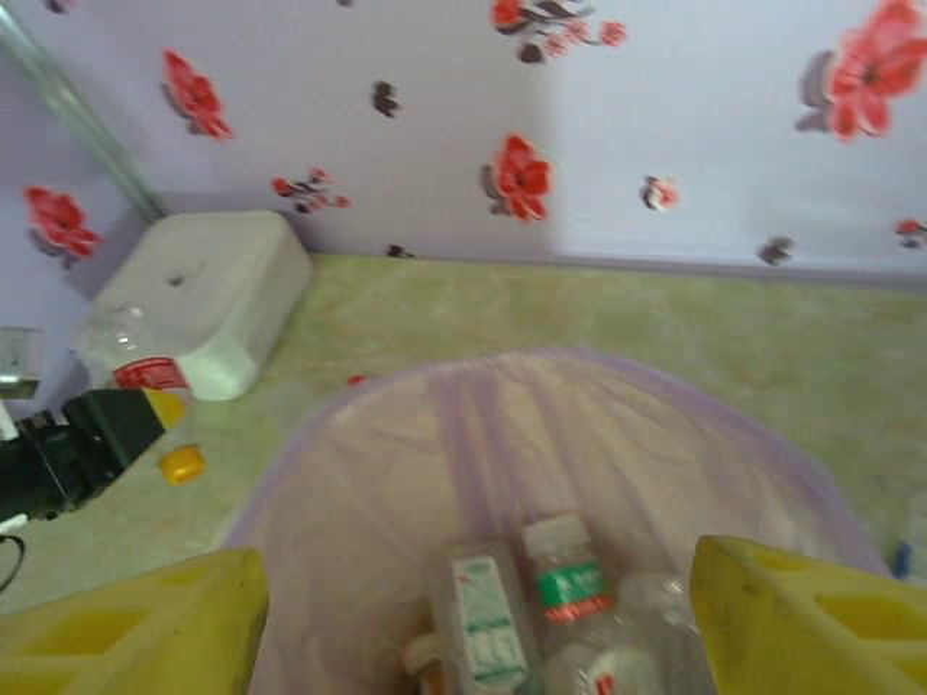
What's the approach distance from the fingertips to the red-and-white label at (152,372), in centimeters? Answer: 31.8
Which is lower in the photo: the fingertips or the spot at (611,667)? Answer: the spot at (611,667)
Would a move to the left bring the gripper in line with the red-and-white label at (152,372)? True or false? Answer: true
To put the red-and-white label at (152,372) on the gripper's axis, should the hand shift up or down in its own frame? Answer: down
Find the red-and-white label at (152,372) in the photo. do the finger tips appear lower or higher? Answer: lower
